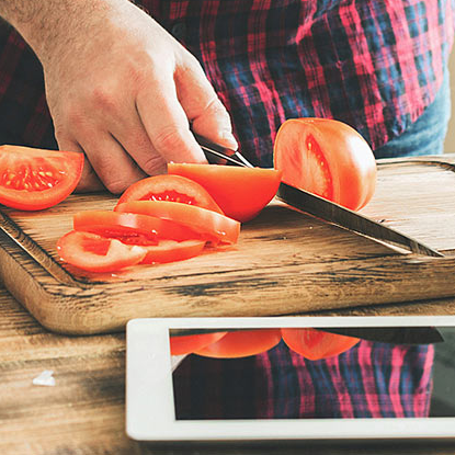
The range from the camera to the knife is 927 mm.
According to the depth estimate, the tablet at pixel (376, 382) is 697 mm from the camera.
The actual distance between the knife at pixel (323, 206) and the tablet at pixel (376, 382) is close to 244 mm.
